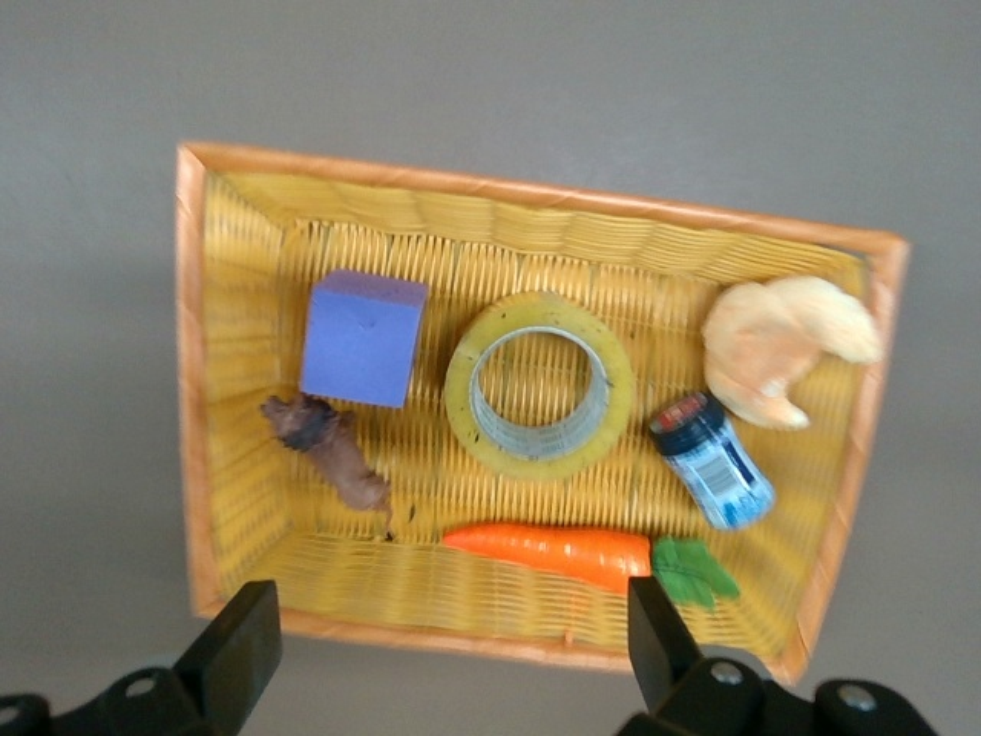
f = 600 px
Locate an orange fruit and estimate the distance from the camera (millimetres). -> I don't see any orange fruit in this image.
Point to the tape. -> (537, 385)
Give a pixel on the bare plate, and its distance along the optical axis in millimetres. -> I can't find the bare plate in this picture.
